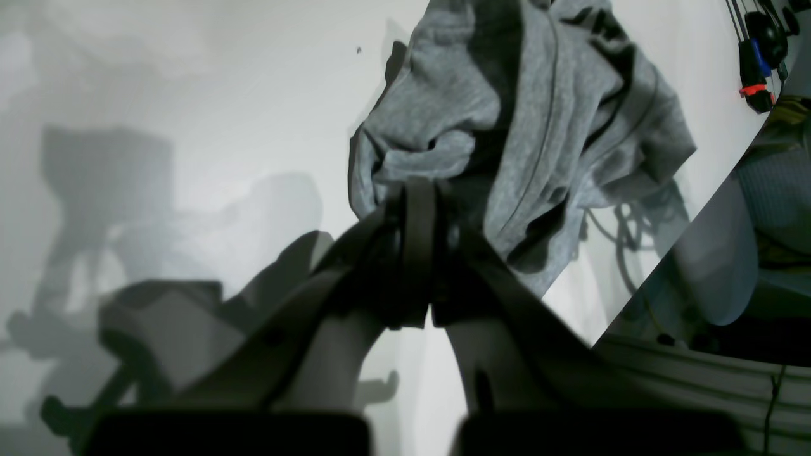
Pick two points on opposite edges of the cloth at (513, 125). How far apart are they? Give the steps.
Real size ≈ 21.6 cm
Endpoints: (403, 65), (641, 196)
Size in pixels = √((641 - 403)² + (196 - 65)²) = 272 px
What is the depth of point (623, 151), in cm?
26.9
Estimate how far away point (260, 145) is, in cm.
19.5
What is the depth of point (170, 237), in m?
0.169
